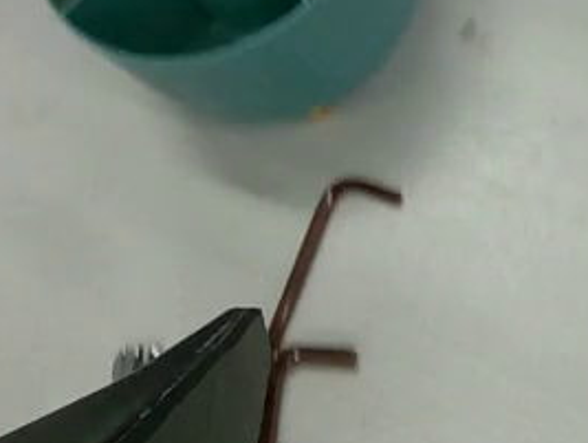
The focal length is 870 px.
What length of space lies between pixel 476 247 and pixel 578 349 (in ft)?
0.198

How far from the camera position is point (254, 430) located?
147 mm

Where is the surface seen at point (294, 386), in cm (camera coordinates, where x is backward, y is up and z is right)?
(-38.0, -7.1, 0.1)

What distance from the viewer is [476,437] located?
1.140 feet

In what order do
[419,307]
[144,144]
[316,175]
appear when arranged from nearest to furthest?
[419,307] → [316,175] → [144,144]

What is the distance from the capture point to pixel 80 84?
458mm

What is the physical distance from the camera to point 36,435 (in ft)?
0.315

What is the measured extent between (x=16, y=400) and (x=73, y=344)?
0.037 meters

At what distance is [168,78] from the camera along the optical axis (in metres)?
0.340

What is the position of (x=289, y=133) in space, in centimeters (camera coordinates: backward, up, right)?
(-41.0, 4.1, -0.1)

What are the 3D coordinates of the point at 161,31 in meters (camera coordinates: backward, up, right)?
(-0.373, 0.079, -0.054)

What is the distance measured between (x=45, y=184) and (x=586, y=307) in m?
0.269

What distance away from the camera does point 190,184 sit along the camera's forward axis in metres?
0.422

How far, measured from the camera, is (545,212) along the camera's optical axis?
1.177 ft

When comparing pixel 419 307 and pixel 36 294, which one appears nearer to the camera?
pixel 419 307

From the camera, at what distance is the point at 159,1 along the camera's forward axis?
1.189ft

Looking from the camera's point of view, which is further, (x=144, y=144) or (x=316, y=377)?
(x=144, y=144)

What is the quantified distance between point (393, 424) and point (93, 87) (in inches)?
8.96

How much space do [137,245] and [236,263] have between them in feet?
0.170

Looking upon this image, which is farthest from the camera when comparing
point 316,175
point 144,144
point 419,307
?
point 144,144

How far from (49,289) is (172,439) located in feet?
1.137

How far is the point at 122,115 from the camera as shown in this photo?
1.459ft

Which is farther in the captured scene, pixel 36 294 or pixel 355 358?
pixel 36 294
